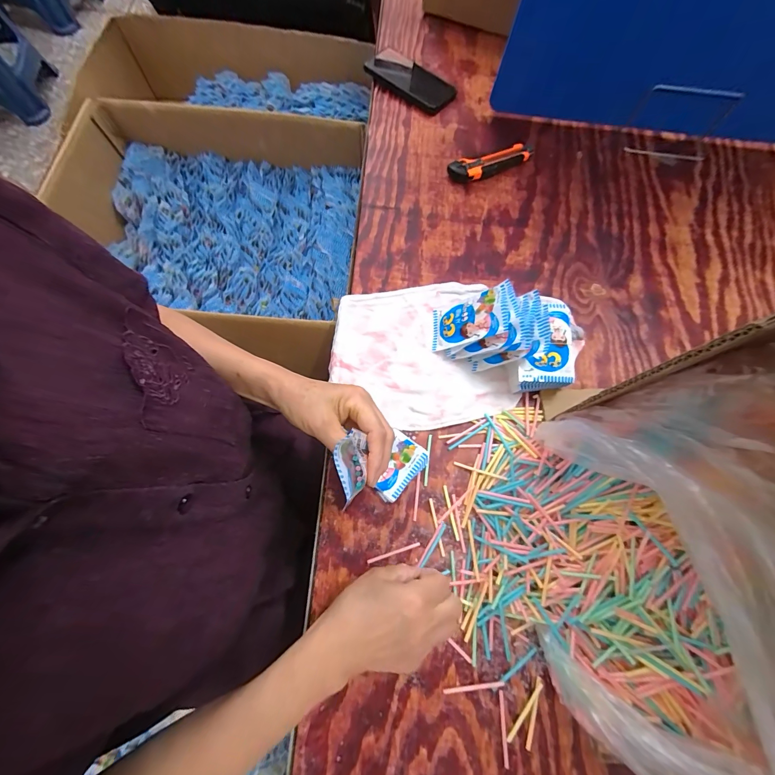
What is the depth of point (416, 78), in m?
0.61
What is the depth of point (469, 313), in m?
0.43
